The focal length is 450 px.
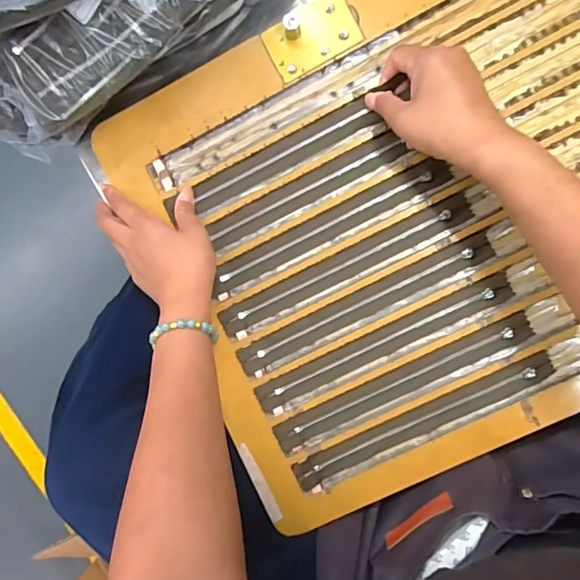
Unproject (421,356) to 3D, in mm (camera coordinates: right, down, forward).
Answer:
(125, 63, 428)

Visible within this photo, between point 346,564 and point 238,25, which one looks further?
point 238,25

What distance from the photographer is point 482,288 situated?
0.420 m

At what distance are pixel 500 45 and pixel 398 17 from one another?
9.8cm

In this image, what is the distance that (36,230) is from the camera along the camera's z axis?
1.367 m

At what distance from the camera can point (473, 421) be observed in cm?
42.3

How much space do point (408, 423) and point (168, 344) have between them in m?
0.237

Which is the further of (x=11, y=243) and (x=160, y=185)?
(x=11, y=243)

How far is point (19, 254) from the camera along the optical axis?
1.336m

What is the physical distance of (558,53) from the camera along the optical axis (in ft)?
1.360

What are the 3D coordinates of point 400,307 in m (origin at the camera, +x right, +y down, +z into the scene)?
(0.106, 0.017, 0.432)

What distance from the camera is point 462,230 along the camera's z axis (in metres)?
0.422

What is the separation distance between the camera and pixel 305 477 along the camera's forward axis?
43.5 cm

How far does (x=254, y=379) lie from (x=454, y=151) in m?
0.268

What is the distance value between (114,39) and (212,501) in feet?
1.277

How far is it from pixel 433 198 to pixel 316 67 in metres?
0.169

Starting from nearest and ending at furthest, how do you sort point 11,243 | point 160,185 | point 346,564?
point 346,564 < point 160,185 < point 11,243

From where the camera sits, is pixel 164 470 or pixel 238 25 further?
pixel 238 25

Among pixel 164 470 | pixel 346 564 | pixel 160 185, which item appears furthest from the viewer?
pixel 160 185

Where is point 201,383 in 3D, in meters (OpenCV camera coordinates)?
(-0.068, 0.072, 0.349)

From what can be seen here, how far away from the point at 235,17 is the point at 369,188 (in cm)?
22.5

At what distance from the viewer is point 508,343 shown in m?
0.417

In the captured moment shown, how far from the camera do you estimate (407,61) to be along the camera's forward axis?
0.378 metres
